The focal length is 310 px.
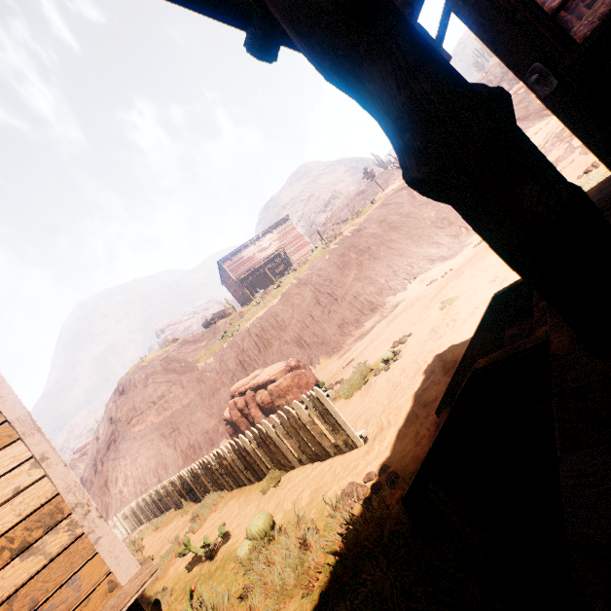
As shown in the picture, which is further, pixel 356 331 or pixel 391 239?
pixel 391 239

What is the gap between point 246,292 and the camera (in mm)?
34611

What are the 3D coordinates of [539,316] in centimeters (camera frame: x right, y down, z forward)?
(146, 7, 194)

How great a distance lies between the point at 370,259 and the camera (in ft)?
59.8

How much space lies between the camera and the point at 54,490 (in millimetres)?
2920

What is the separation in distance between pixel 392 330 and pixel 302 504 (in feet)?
23.2

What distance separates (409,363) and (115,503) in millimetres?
18614

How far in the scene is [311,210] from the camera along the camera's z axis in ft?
220

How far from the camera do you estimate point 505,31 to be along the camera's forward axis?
262cm

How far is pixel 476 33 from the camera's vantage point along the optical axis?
110 inches

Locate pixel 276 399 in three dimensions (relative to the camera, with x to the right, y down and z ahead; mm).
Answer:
(-953, 3144, 10436)

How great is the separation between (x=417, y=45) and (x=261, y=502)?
6.18 m

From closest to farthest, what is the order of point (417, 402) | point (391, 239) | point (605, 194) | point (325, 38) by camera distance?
point (325, 38)
point (605, 194)
point (417, 402)
point (391, 239)

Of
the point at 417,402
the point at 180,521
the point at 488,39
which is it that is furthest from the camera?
the point at 180,521

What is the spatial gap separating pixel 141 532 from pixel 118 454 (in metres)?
8.51

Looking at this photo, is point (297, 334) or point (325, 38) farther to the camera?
point (297, 334)

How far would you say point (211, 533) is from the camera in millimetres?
5825

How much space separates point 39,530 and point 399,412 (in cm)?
409

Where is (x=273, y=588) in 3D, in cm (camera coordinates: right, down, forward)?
(-30, 270, 299)

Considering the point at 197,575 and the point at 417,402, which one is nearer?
the point at 417,402

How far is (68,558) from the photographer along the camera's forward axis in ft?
9.03

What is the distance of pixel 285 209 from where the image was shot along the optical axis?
73449 millimetres

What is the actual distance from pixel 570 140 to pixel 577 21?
37010mm
